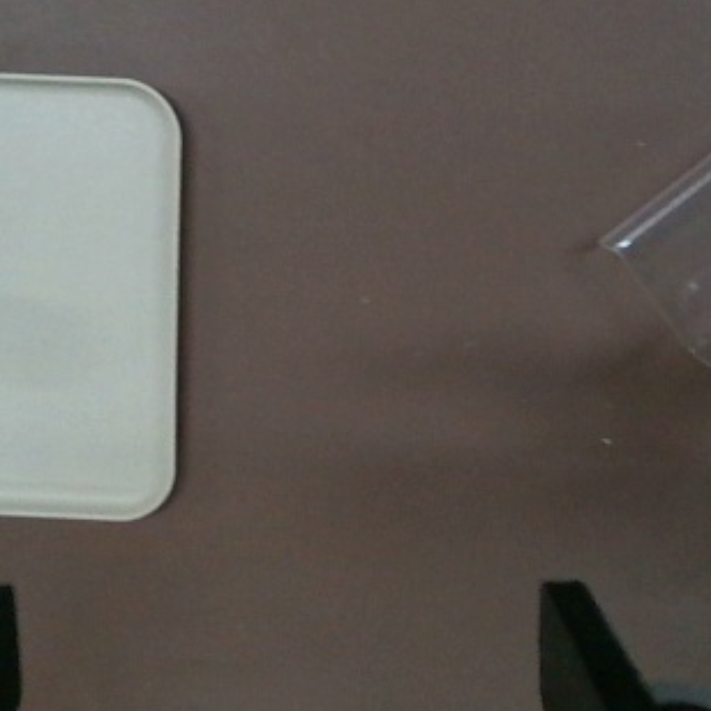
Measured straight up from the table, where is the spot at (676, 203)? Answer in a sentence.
Its height is 0.0 cm.

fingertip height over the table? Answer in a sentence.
The drop is 38.5 cm.

